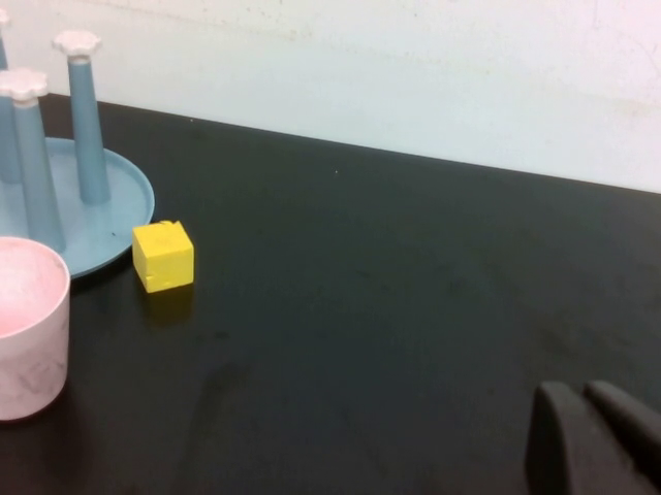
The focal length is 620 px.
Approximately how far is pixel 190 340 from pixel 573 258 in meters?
0.260

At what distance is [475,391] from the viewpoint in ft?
1.051

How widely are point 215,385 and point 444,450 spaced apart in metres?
0.112

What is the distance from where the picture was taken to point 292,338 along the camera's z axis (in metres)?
0.328

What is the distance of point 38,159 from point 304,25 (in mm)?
215

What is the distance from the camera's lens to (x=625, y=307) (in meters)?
0.389

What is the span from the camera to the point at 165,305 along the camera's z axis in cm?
33.3

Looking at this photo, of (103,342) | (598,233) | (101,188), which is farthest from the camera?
(598,233)

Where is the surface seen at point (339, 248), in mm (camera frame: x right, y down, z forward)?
(11, -4, 393)

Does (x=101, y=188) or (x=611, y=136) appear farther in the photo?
(x=611, y=136)

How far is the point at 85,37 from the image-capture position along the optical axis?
1.106 ft

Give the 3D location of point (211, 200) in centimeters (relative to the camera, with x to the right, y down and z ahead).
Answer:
(-7.3, -3.6, 41.0)

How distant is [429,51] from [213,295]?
0.788 feet

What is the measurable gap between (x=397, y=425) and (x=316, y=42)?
11.10 inches

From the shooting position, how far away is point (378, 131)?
1.607ft

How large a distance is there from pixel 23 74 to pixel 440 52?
0.278m

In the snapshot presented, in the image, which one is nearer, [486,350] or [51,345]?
[51,345]

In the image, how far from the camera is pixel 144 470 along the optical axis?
0.260 m

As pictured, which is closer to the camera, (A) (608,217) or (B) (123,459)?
(B) (123,459)

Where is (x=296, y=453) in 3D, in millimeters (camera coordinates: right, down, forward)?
(-11, 88, 277)

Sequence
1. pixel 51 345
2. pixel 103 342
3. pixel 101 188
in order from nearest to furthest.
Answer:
pixel 51 345
pixel 103 342
pixel 101 188

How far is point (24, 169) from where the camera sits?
31.6 cm

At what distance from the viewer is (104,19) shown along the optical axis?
44.7 cm
